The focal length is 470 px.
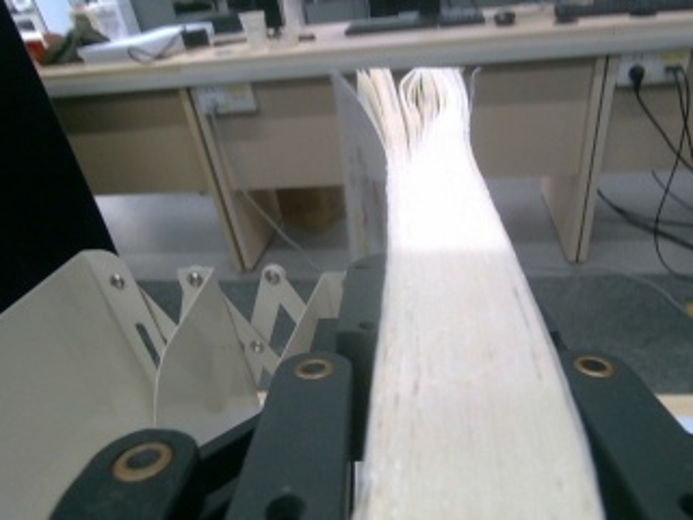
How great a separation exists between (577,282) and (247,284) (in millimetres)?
1114

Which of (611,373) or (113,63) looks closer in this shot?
(611,373)

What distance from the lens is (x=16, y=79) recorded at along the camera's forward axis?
108.4 centimetres

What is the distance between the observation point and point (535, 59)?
1.207 m

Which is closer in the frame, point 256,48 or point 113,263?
point 113,263

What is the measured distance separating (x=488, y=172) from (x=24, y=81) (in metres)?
1.188

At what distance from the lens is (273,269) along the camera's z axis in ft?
0.888

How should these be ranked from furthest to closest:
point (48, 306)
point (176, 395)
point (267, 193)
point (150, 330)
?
point (267, 193)
point (150, 330)
point (48, 306)
point (176, 395)

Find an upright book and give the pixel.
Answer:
[458,326]

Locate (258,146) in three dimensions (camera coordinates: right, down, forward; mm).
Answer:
(-268, -353, 1488)

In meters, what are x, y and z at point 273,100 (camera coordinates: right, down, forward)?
(-0.208, -0.463, 1.392)

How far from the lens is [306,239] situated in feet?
6.348

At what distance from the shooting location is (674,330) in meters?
1.222

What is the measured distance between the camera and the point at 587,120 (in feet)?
4.161

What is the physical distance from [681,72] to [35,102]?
1.567 metres

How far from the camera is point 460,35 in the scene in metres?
1.268

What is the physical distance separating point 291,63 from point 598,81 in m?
0.835

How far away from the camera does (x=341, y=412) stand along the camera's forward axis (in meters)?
0.062
